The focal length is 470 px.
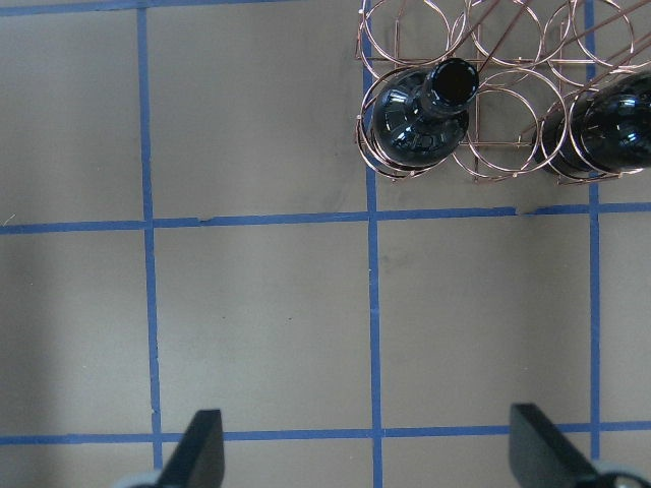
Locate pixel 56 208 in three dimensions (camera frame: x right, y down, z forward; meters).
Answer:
(-0.303, -0.035, 0.515)

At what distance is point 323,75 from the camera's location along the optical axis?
1.651 ft

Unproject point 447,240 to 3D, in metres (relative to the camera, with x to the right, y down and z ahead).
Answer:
(0.124, -0.001, 0.507)

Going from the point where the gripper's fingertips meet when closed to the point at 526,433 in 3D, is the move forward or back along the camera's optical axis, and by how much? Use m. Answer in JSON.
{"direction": "back", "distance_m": 0.027}

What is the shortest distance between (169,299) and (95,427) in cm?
16.9

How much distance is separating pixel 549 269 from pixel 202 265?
0.375m

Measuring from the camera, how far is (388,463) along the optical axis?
20.38 inches

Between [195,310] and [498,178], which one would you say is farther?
[195,310]

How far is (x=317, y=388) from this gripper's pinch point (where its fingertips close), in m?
0.372

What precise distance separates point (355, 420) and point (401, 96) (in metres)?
0.352

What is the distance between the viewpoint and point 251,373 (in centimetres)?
51.8

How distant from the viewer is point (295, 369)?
0.516 meters

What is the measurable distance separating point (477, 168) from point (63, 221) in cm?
45.4

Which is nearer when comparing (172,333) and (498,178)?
(498,178)

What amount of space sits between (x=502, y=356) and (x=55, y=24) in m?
0.605

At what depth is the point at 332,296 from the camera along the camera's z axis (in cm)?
51.2

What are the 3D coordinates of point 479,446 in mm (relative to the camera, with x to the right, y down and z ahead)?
(162, 226, 514)

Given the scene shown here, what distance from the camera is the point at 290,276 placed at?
1.681 ft

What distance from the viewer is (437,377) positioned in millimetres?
513

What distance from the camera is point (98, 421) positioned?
0.524 metres

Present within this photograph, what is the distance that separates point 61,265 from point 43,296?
4.0 cm

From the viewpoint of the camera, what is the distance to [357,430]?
51.7cm

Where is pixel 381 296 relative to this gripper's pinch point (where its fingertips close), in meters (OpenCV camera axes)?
(0.044, 0.000, 0.351)

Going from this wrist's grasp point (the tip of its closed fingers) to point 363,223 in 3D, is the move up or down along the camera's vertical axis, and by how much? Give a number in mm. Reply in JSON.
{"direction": "up", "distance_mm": 79}
